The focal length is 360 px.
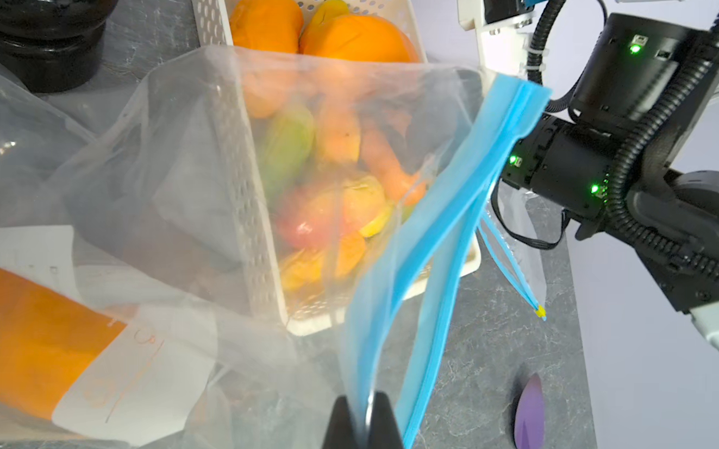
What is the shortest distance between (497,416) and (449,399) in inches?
3.89

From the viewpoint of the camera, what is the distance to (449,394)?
46.2 centimetres

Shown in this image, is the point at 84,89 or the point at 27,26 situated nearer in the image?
the point at 27,26

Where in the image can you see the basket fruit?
[320, 219]

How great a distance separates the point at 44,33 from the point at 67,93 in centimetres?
7.7

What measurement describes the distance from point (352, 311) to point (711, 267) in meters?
0.22

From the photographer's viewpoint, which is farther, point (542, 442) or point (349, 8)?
point (542, 442)

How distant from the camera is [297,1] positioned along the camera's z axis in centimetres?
40.2

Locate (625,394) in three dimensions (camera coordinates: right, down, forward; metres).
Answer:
(0.460, 0.275, 0.658)

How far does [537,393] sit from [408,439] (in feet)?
1.75

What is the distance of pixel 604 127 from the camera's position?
227 millimetres

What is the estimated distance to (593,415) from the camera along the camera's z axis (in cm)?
67.6

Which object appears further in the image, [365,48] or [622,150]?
[365,48]

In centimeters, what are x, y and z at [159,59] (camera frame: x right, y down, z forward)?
(-18.7, -14.5, 33.1)

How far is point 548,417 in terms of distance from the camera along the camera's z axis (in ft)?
1.92

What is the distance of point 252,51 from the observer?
0.33 meters

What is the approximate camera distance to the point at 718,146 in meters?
0.66

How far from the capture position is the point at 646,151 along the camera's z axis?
0.697 feet

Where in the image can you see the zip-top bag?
(193, 170)
